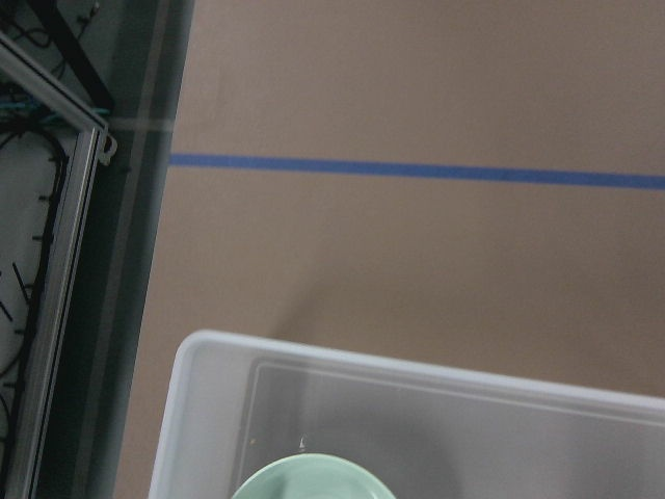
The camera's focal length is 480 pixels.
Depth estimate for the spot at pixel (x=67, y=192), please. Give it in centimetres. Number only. 121.6
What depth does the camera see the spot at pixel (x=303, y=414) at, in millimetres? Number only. 332
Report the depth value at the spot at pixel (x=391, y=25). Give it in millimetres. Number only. 385
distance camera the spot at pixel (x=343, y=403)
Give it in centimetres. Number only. 33.0
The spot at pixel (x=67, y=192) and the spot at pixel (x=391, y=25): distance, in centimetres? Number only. 109.8
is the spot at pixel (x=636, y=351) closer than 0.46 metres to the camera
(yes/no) Yes
